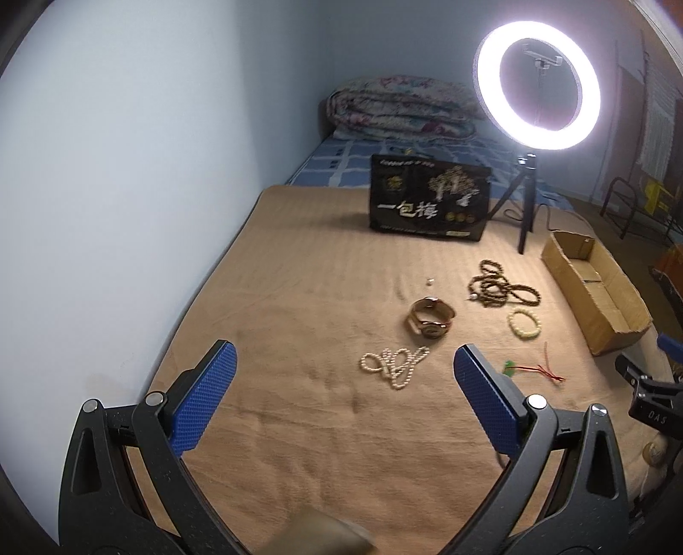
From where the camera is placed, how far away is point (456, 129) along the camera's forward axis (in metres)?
1.024

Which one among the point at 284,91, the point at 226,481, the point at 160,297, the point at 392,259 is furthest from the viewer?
the point at 284,91

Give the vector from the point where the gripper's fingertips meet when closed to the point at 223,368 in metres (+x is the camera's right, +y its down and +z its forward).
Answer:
(-0.048, 0.006, -0.036)

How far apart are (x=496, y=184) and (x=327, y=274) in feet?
2.287

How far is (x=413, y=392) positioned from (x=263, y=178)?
595mm

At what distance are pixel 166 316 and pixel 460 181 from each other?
21.58 inches

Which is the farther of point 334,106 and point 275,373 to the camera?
point 334,106

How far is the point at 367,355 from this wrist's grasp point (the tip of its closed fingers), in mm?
194

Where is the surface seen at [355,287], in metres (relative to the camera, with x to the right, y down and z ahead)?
(0.020, 0.027, 0.398)

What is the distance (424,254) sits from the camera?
1.482 ft

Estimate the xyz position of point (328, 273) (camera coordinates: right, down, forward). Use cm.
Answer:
(-2.3, 0.7, 42.2)

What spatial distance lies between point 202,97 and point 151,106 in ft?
0.413

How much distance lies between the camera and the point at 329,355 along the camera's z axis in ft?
1.023

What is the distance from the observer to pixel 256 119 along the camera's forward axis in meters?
0.537

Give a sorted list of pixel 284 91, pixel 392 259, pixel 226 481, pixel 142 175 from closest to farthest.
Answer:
pixel 226 481 → pixel 142 175 → pixel 392 259 → pixel 284 91

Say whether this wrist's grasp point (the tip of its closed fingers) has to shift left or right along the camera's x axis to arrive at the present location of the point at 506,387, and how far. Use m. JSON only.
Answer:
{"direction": "right", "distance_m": 0.056}

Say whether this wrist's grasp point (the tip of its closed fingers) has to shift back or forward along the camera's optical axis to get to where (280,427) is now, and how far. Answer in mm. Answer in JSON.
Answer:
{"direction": "forward", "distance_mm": 112}

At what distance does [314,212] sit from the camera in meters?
0.571

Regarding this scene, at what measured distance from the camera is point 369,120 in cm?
104.4

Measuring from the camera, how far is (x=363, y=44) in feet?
3.511

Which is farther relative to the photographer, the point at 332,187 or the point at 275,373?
the point at 332,187

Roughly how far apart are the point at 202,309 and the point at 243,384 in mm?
151

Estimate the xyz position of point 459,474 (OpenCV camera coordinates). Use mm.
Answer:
(121, 211, 189)

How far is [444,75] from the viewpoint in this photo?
114.9cm

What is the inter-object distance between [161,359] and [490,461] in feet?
1.483

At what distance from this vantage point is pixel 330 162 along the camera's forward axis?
898mm

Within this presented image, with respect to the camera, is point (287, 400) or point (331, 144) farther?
point (331, 144)
